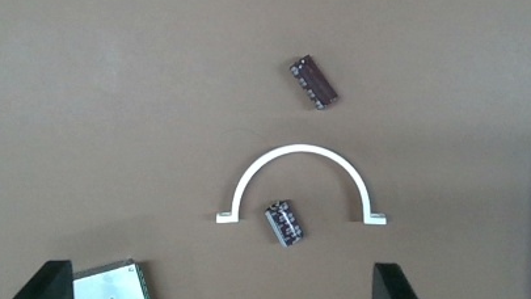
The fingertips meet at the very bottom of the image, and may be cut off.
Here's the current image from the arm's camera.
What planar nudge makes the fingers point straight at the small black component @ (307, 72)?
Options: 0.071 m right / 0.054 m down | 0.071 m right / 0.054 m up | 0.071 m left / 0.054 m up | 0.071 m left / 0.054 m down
0.071 m right / 0.054 m up
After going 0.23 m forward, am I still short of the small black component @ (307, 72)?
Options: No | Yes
Yes
